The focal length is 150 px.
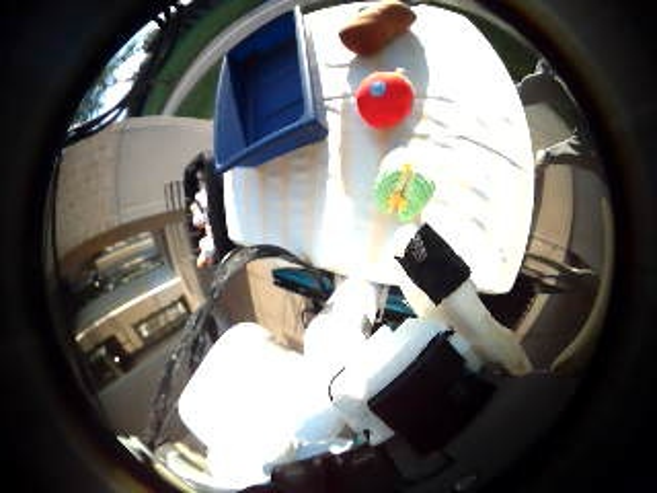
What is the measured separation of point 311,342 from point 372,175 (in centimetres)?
26.9

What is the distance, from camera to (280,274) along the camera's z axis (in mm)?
495

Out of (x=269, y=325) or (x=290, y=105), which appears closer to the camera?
(x=290, y=105)

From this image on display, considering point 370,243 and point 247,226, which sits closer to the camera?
point 370,243

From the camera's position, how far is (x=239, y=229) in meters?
0.415

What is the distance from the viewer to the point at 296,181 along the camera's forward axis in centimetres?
29.4

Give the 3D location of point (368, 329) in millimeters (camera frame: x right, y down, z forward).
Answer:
(67, 140, 227)

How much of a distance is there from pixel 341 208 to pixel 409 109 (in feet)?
0.626

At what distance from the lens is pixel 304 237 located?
1.057ft

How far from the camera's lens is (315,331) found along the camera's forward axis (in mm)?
206

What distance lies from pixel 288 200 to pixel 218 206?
393mm

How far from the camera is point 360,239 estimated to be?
0.892 ft

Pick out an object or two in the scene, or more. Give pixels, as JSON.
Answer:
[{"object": "blue open container", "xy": [272, 144]}, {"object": "white cloth", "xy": [462, 134]}]

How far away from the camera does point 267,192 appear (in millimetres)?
333

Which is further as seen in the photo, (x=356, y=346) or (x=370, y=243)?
(x=370, y=243)

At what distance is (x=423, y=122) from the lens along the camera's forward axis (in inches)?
6.77

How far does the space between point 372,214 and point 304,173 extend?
0.490ft

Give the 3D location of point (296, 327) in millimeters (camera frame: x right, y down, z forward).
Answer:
(-382, 1062, 1784)
